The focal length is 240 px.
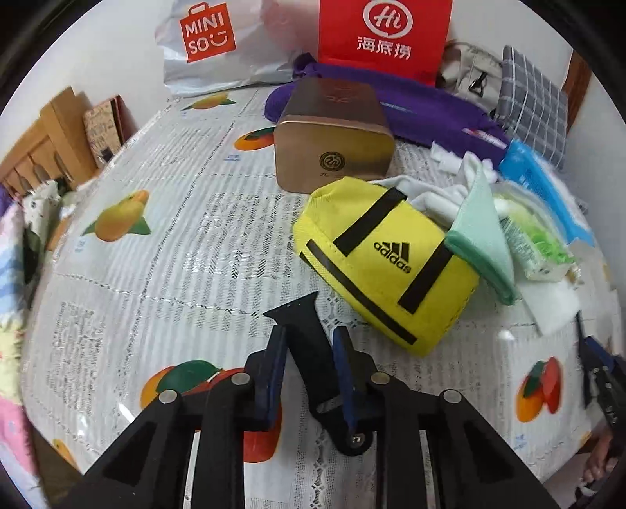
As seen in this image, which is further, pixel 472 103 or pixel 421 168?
pixel 472 103

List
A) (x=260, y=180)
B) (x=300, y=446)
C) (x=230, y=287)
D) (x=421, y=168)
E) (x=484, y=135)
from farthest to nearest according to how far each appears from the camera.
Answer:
(x=484, y=135)
(x=421, y=168)
(x=260, y=180)
(x=230, y=287)
(x=300, y=446)

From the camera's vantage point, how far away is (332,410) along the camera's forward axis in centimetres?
10.9

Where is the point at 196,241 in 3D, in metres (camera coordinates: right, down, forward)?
(-0.079, -0.022, 0.155)

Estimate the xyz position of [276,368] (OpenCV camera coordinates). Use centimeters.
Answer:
(-1.3, 3.7, 8.7)

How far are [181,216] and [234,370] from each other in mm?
125

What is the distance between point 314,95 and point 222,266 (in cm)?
14.9

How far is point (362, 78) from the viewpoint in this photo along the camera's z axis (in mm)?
311

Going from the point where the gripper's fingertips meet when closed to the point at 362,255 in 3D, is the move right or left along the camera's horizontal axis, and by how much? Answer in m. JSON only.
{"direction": "right", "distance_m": 0.029}

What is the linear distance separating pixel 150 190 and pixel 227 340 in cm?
16.7

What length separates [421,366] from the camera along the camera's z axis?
121mm

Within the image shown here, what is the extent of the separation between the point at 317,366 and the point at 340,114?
0.16m

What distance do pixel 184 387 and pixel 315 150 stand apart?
16.6cm

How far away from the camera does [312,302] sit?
0.451ft

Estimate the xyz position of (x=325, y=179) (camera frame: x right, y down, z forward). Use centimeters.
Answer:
(1.2, -6.8, 16.8)

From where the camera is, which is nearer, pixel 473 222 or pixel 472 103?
pixel 473 222

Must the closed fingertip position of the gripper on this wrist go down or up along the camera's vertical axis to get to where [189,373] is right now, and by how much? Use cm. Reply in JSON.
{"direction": "down", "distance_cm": 2.2}

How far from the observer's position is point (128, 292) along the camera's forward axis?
0.13 metres

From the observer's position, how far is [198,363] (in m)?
0.12

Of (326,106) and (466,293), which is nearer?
(466,293)

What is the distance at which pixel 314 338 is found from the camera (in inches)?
5.02

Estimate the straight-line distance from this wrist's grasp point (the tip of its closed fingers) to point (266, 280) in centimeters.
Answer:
4.1

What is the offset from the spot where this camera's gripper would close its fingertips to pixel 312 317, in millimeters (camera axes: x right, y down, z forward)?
(2, -10, 2)

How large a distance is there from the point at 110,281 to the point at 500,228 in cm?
26.7

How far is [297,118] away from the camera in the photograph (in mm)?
132

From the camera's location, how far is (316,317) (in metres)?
0.13

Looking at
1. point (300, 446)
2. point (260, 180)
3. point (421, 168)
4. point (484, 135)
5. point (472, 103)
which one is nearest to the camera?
point (300, 446)
